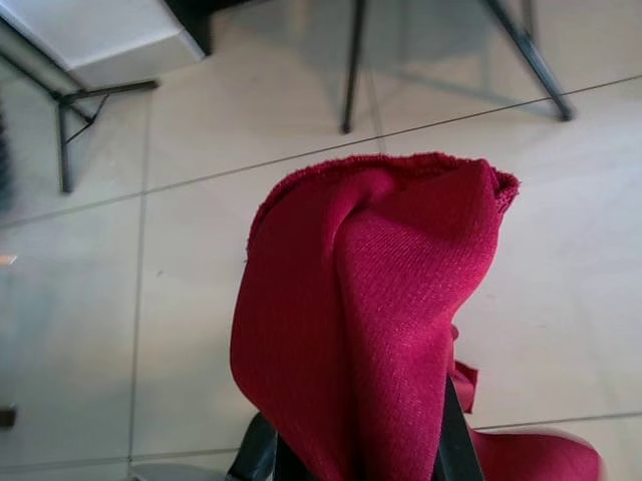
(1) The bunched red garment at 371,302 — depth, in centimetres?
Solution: 6.1
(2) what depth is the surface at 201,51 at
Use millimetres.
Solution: 1030
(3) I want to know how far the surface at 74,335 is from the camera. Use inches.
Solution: 36.8
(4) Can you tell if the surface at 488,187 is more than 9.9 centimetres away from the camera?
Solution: No.
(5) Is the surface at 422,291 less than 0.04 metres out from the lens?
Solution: No.
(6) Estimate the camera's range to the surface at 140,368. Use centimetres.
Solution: 87.2
